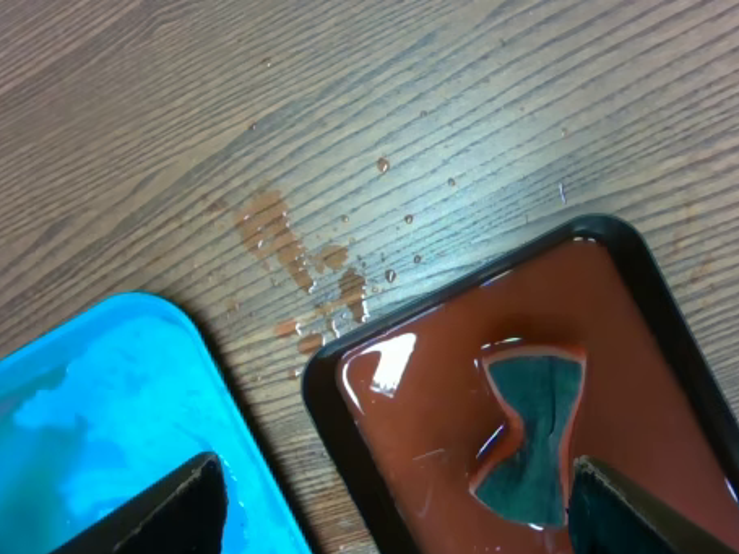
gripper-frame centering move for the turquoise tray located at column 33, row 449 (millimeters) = left 242; down 170
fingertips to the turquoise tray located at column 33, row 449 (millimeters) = 356
